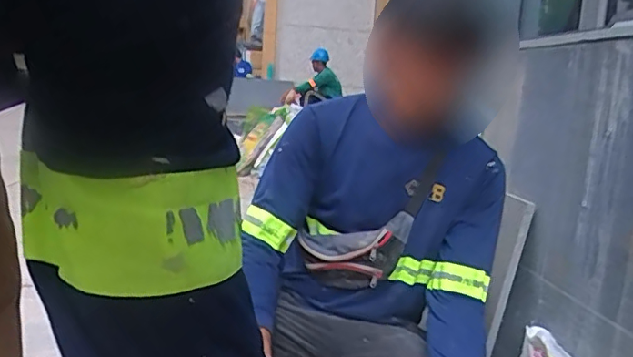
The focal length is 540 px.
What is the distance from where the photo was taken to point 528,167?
1.26 m

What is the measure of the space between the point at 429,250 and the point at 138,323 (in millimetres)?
835

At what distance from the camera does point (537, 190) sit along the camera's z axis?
3.944 ft

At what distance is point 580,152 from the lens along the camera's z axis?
1.04m

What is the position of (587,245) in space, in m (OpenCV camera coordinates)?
(0.518, 0.127, 1.025)

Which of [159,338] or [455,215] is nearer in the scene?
[159,338]

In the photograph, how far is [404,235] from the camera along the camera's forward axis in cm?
99.4

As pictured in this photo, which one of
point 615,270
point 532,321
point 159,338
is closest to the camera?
point 159,338

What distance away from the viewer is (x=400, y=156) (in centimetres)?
96.1

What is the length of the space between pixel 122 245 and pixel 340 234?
31.49 inches

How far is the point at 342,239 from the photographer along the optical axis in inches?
39.36

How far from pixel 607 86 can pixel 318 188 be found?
548mm

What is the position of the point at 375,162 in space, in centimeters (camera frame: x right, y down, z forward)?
(10.6, -2.9, 97.6)

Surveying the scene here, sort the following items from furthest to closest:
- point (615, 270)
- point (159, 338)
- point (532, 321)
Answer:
point (532, 321)
point (615, 270)
point (159, 338)

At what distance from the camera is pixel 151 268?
21.9cm

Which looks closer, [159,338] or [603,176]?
[159,338]

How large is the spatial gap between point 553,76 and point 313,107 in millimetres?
534

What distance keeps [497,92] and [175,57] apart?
131.1 centimetres

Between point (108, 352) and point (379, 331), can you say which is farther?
point (379, 331)

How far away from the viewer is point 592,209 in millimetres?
1006

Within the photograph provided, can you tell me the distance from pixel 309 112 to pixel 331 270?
12.22 inches

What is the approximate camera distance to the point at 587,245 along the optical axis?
3.384 feet

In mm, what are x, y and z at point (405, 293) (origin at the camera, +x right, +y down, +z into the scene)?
(172, 224, 1045)
